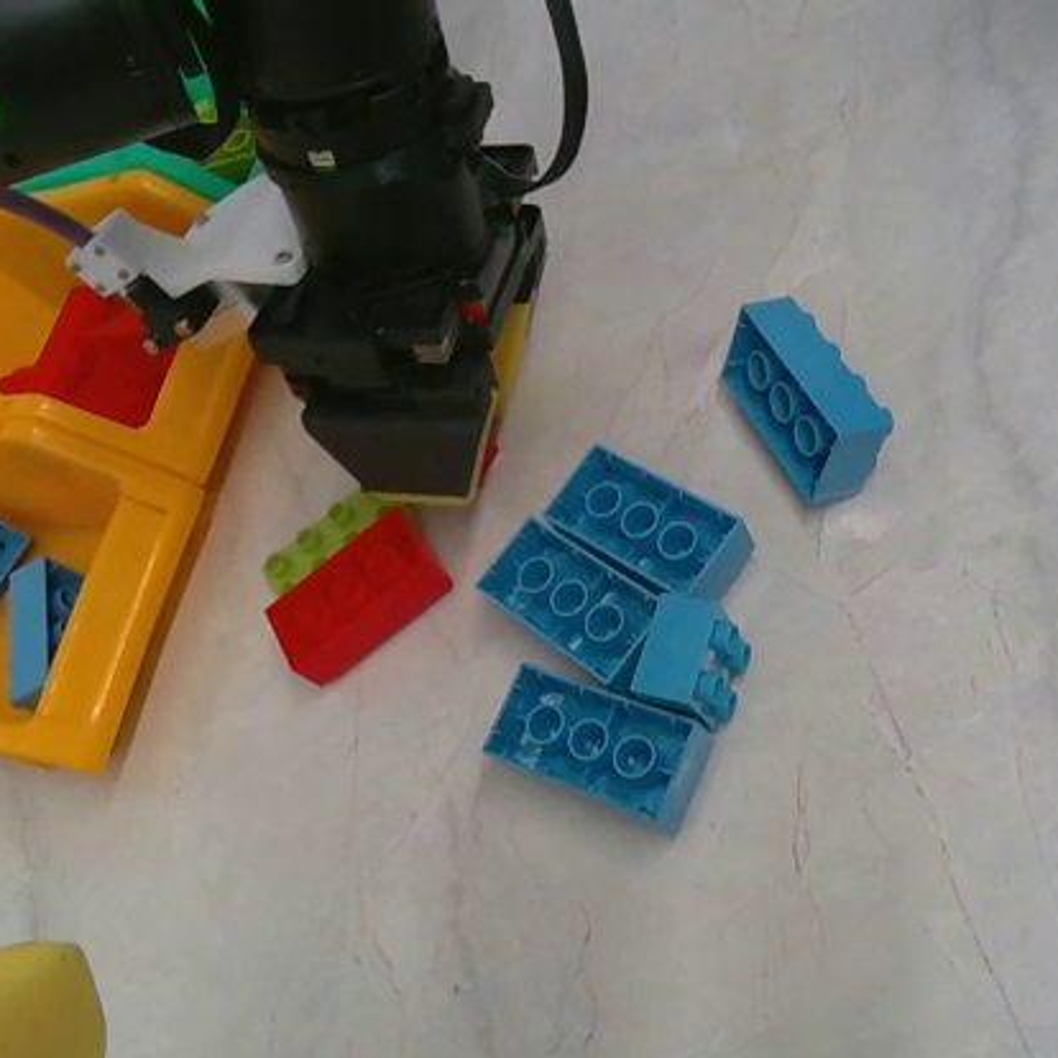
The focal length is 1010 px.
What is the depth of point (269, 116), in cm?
24.5
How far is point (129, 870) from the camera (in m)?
0.378
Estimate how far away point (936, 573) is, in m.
0.306
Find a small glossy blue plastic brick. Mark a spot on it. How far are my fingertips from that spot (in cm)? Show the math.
Where the fingertips would meet: at (599, 996), depth ≈ 9.3 cm
Small glossy blue plastic brick: at (813, 410), depth ≈ 31.4 cm
Ahead = object depth − fingertip depth = 31.4 − 9.3 = 22.1 cm
Right of the fingertips ≈ 6.9 cm
Down from the fingertips ≈ -10.0 cm
Straight-line distance = √(ahead² + right² + down²) = √(22.1² + 6.9² + (-10.0)²) = 25.2 cm
